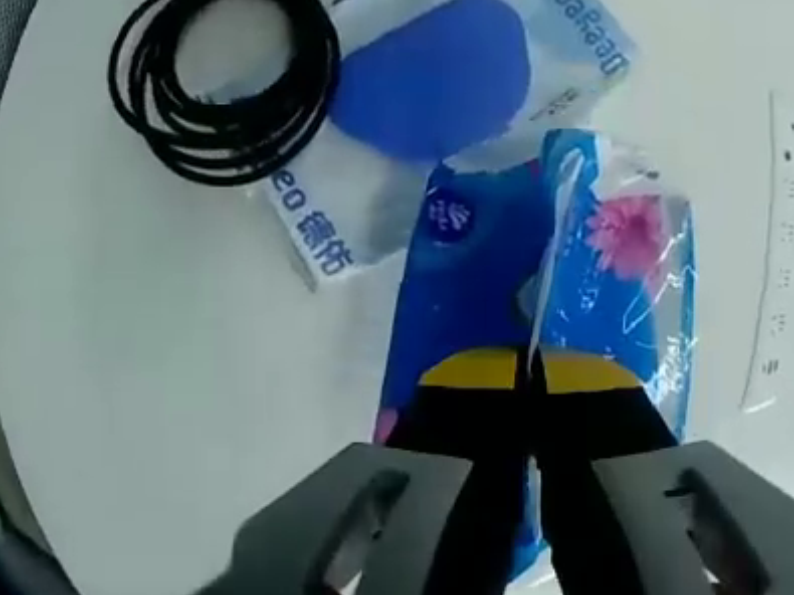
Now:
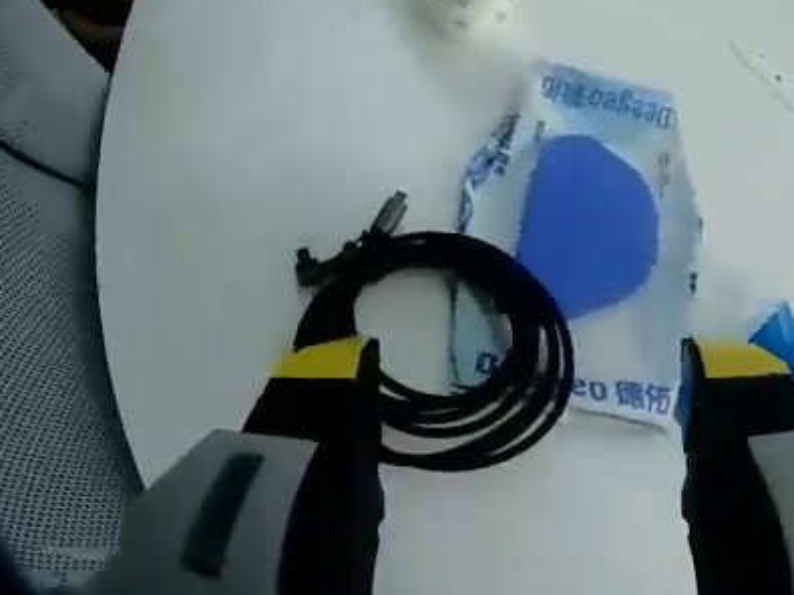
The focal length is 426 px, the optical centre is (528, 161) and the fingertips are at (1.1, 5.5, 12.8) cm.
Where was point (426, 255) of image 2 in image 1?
out of view
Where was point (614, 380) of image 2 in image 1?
[316, 207]
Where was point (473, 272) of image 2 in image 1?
[297, 29]
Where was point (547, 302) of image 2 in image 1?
[321, 89]
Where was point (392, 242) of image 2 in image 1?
out of view
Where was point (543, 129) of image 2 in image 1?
out of view
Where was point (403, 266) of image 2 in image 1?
out of view
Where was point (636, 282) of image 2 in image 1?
[422, 157]
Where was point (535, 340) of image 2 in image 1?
[286, 112]
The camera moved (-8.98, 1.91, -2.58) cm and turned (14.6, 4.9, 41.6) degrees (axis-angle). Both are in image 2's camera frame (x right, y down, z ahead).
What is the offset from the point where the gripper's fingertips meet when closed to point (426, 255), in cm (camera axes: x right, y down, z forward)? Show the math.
Same point in image 1: out of view, so can't triangulate
Estimated depth ~ 18.2 cm
Right of the camera ~ -4.5 cm
Down from the camera ~ 4.2 cm
From the fingertips = (right, down, depth) - fingertips = (-4.5, 4.2, 18.2) - (1.1, 5.5, 12.8) = (-5.6, -1.3, 5.4) cm
Would the fingertips close on that exact spot? no
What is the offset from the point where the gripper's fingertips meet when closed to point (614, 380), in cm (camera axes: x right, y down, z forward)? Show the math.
Same point in image 1: (316, 207)
Lens distortion: too large to triangulate
Estimated depth ~ 16.9 cm
Right of the camera ~ 3.8 cm
Down from the camera ~ 9.8 cm
From the fingertips = (right, down, depth) - fingertips = (3.8, 9.8, 16.9) - (1.1, 5.5, 12.8) = (2.7, 4.3, 4.1) cm
Would the fingertips close on that exact spot? no
